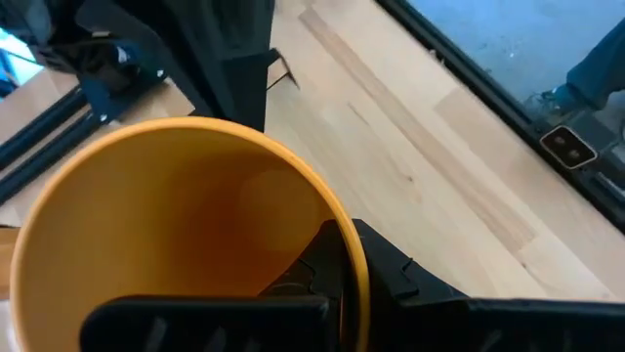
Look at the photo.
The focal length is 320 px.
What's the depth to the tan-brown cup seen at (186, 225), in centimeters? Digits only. 13.9
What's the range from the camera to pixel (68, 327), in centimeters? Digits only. 9.6
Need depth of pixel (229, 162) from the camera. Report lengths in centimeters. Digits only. 12.9
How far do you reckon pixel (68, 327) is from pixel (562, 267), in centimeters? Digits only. 39.8
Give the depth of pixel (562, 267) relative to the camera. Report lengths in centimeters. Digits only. 31.8
